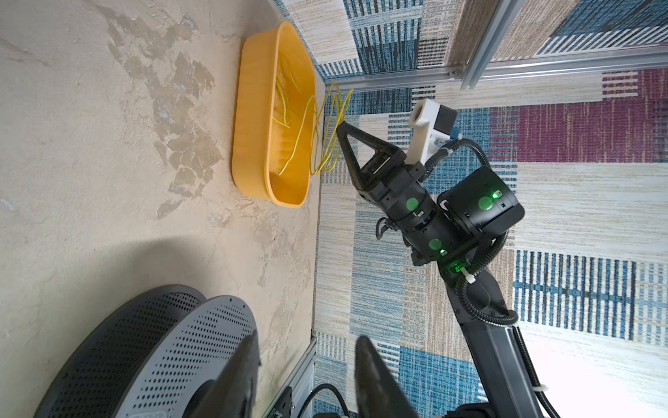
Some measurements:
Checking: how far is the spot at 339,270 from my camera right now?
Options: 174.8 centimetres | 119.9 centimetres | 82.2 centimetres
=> 82.2 centimetres
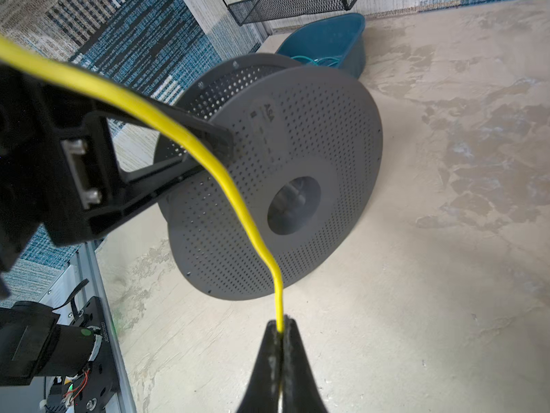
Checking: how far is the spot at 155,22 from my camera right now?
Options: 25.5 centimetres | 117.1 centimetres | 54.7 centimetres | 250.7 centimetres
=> 54.7 centimetres
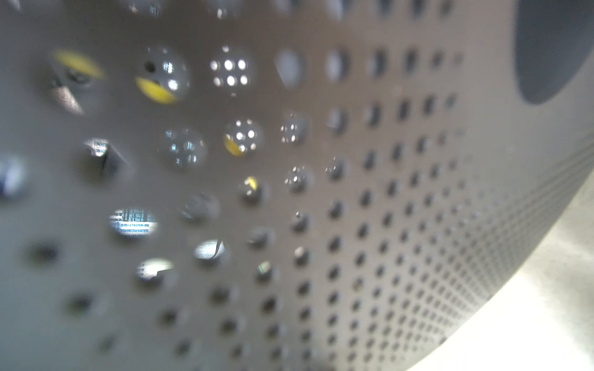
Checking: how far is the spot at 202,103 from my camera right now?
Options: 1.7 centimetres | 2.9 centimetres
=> 2.9 centimetres
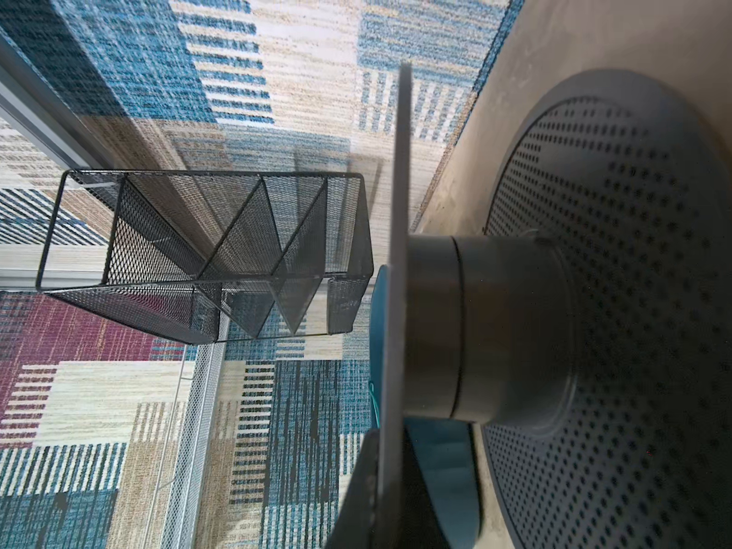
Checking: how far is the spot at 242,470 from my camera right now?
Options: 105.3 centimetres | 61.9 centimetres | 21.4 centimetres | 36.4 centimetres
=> 61.9 centimetres
